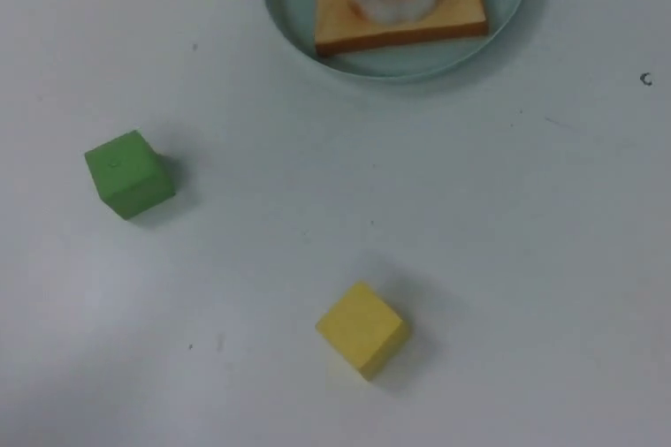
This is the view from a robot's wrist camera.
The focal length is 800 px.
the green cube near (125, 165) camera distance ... 48 centimetres.
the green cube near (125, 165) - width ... 4 centimetres.
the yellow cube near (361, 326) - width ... 4 centimetres.
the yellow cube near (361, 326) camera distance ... 43 centimetres.
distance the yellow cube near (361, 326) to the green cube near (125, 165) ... 18 centimetres.
